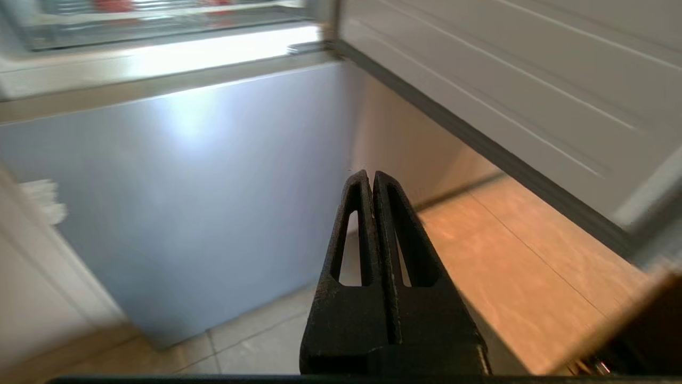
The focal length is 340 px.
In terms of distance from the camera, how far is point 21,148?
490 mm

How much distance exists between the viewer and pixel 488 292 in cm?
121.4

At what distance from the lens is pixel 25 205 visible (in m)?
0.626

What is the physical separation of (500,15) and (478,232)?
1.163 metres

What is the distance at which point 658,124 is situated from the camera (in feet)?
0.940

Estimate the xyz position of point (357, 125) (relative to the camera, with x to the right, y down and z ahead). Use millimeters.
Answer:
(35, -155, 804)

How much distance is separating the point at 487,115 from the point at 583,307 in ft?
3.683

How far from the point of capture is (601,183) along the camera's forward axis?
1.126ft

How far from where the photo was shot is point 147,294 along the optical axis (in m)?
0.809

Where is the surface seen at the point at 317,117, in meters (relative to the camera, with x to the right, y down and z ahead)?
(-0.052, -0.157, 0.729)

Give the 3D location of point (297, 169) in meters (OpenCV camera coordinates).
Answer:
(-0.103, -0.053, 0.792)

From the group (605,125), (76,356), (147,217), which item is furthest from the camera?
(76,356)

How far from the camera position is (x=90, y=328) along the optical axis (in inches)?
35.89

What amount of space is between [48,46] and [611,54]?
0.694 m

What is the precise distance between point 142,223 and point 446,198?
3.974 ft

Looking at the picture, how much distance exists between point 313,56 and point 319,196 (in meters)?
0.353

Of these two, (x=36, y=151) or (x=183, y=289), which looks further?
(x=183, y=289)

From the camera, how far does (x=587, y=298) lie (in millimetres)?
1218

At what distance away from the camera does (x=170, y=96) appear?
1.800 ft

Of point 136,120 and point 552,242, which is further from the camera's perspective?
point 552,242

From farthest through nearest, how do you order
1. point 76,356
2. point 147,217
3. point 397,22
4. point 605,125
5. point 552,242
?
point 552,242 → point 76,356 → point 147,217 → point 397,22 → point 605,125

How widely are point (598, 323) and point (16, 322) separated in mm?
1649

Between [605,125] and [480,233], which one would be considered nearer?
[605,125]
